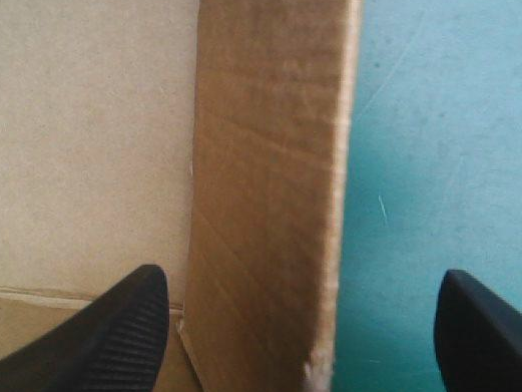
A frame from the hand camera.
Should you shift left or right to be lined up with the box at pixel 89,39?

Left.

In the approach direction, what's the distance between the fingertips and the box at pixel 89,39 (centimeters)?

About 9.2 centimeters.

